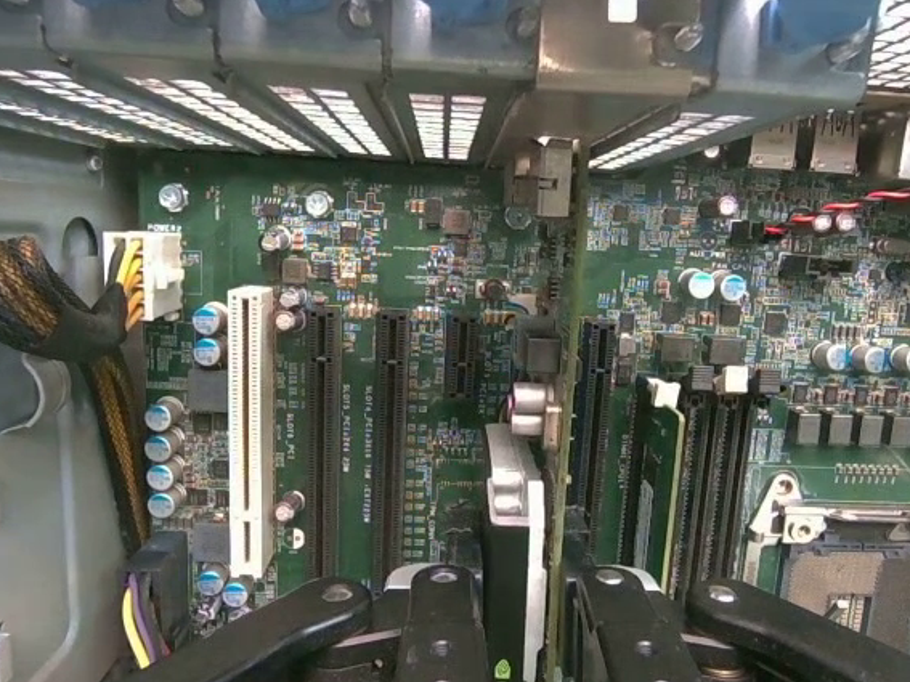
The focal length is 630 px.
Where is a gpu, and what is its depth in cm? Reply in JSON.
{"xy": [515, 535], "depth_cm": 12.2}
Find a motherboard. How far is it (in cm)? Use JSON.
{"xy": [373, 246], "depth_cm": 18.9}
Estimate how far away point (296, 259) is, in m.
0.19
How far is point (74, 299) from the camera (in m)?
0.14
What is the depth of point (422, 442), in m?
0.20
